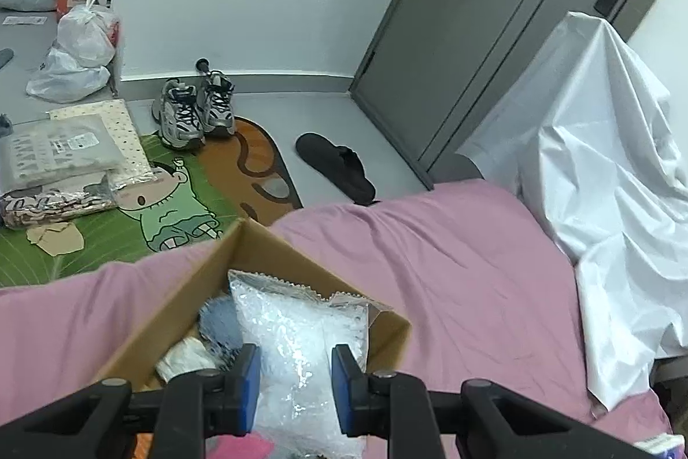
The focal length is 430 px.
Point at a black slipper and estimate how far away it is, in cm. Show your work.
Position in the image: (341, 166)
Edges: (302, 135), (375, 194)
Span in the image = sqrt((375 - 302)^2 + (194 - 135)^2) = 94 px
True span ≈ 28.2 cm
Depth = focal length * true span / span in the image = 430 * 28.2 / 94 = 129.0 cm
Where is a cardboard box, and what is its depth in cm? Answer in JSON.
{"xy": [248, 248], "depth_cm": 32.9}
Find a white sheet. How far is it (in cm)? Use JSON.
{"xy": [579, 140], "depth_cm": 60.2}
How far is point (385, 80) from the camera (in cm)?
148.0
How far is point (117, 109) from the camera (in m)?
1.11
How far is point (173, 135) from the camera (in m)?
1.07
